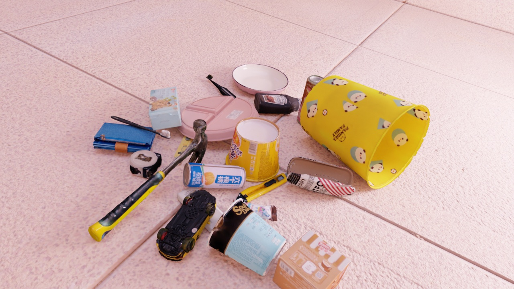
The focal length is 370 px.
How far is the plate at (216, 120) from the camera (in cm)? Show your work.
Edge pixels: (181, 116), (259, 116)
Actual span ≈ 21.6 cm
Span in the image = 259 - 181 = 78 px
Depth = focal length × actual span / span in the image = 370 × 21.6 / 78 = 102.5 cm
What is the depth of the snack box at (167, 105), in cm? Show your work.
Edge pixels: (165, 87), (165, 129)
Actual span ≈ 11.2 cm
Span in the image = 129 - 87 = 42 px
Depth = focal length × actual span / span in the image = 370 × 11.2 / 42 = 98.7 cm
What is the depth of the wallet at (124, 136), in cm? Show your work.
Edge pixels: (95, 134), (153, 141)
Actual span ≈ 14.5 cm
Span in the image = √((153 - 95)² + (141 - 134)²) = 58 px
Depth = focal length × actual span / span in the image = 370 × 14.5 / 58 = 92.5 cm
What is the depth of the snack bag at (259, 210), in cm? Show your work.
Edge pixels: (246, 204), (276, 208)
Actual span ≈ 6.6 cm
Span in the image = √((276 - 246)² + (208 - 204)²) = 30 px
Depth = focal length × actual span / span in the image = 370 × 6.6 / 30 = 81.4 cm
